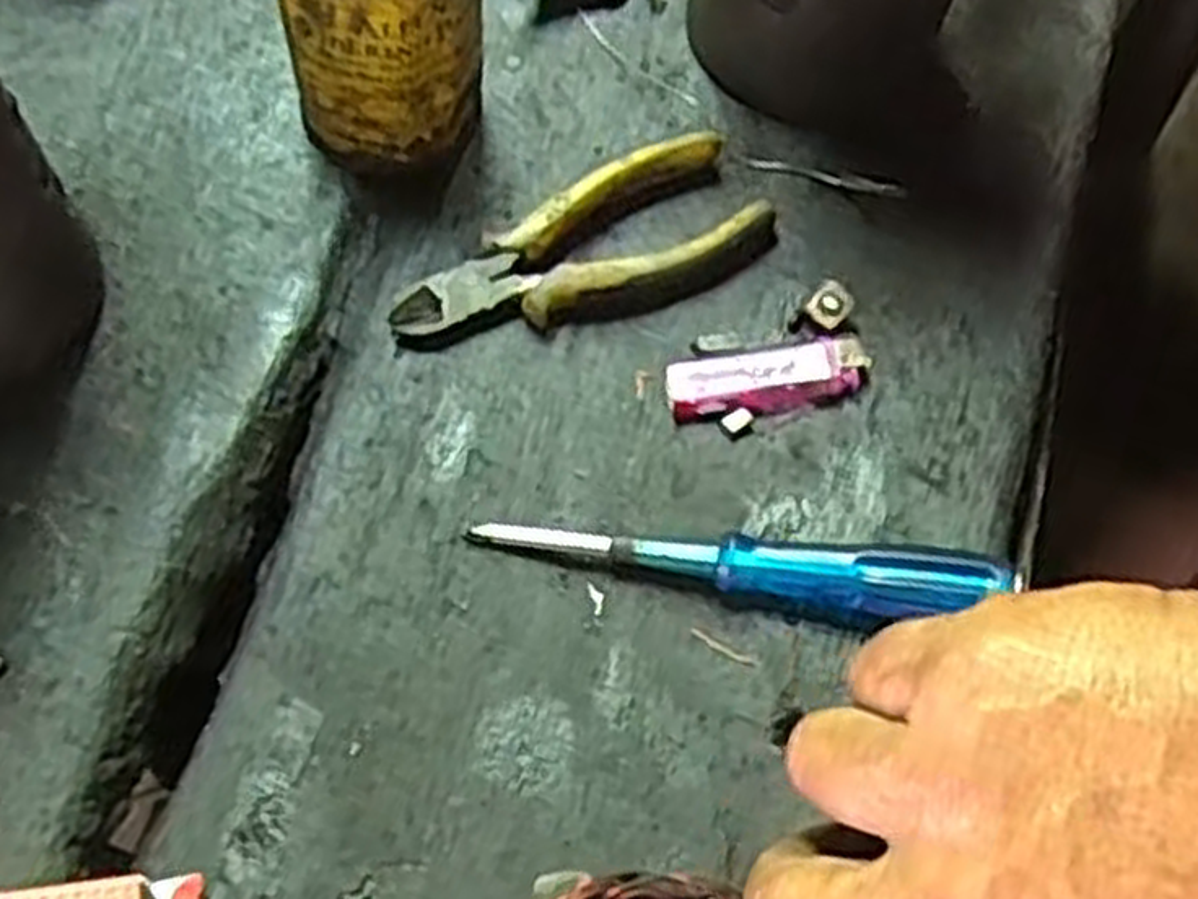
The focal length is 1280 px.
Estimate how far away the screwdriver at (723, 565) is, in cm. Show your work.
Edge pixels: (473, 541), (1018, 579)
Real size across the view ~ 19.7 cm
Apparent size = sqrt((1018 - 473)**2 + (579 - 541)**2) = 546 px
Depth = focal length * real size / apparent size = 1280 * 19.7 / 546 = 46.2 cm
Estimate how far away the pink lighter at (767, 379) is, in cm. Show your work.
Edge pixels: (667, 398), (870, 363)
Real size across the view ~ 8.1 cm
Apparent size = sqrt((870 - 667)**2 + (398 - 363)**2) = 206 px
Depth = focal length * real size / apparent size = 1280 * 8.1 / 206 = 50.3 cm
